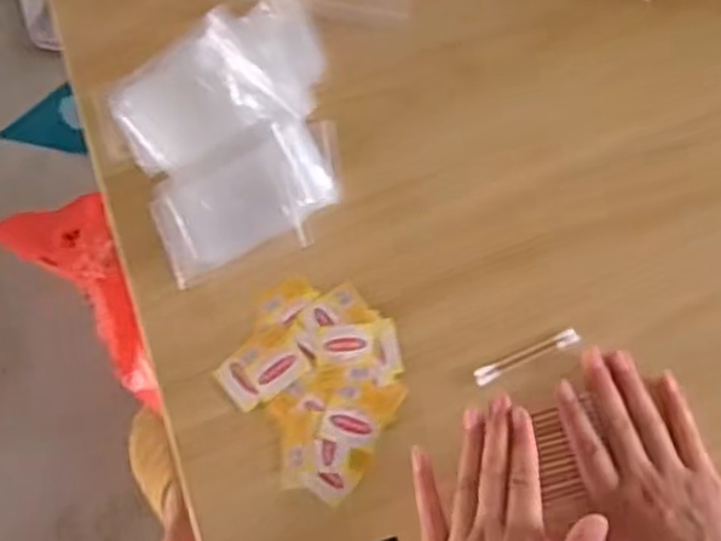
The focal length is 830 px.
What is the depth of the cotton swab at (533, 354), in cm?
55.8
